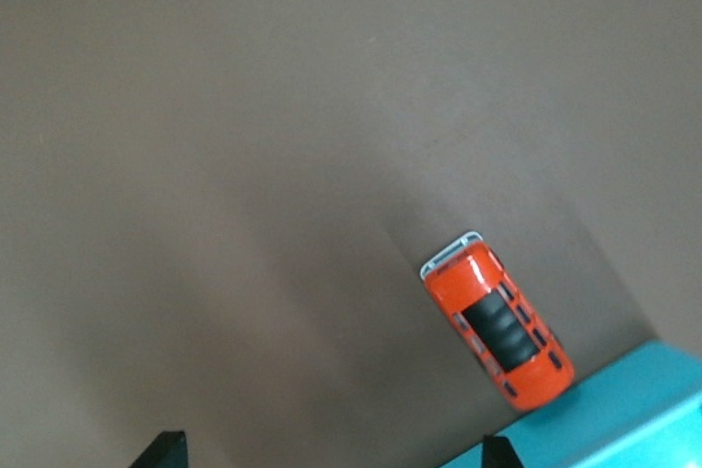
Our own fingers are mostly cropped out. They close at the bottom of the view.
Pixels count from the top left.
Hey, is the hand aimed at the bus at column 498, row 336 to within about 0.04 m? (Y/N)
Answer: N
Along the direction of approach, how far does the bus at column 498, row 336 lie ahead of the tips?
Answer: Around 15.0 cm
